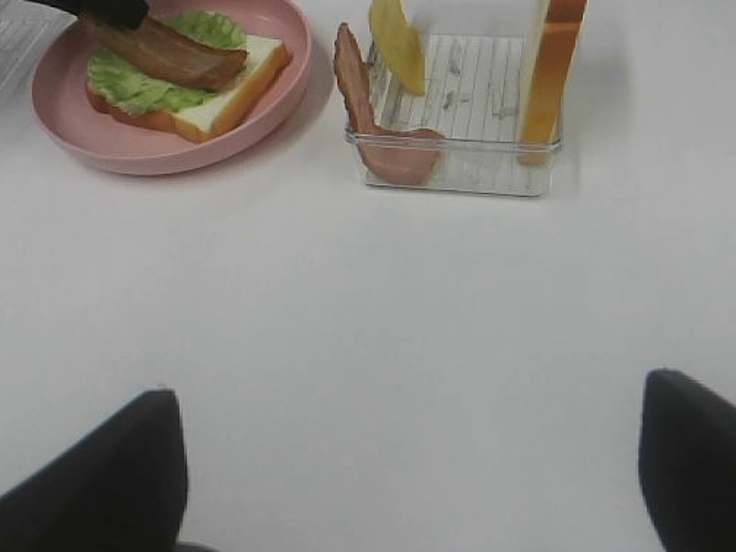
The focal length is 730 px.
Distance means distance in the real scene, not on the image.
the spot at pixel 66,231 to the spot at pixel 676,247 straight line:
38.5 centimeters
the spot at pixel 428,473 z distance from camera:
36.5 centimeters
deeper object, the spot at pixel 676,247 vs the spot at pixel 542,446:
The spot at pixel 676,247
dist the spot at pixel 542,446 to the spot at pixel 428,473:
5.9 centimeters
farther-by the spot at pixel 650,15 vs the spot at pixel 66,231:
8.2 centimeters
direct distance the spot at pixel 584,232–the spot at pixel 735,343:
10.5 centimeters
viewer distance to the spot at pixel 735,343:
39.0 centimeters
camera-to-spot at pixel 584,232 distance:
44.5 centimeters
